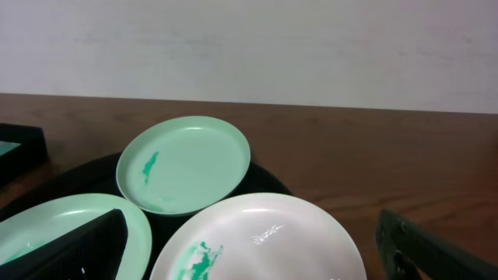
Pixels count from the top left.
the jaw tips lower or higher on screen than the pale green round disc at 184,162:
Lower.
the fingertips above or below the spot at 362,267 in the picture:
Above.
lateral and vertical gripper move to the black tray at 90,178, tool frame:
Left: 22.4 cm, down: 12.9 cm.
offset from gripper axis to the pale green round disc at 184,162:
Left: 9.5 cm, down: 11.6 cm.
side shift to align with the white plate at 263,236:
Right: 1.7 cm.
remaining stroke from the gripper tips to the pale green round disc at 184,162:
25.3 cm.
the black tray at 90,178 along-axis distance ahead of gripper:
22.8 cm.
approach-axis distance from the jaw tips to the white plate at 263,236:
13.0 cm.
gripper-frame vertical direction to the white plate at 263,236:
Down.
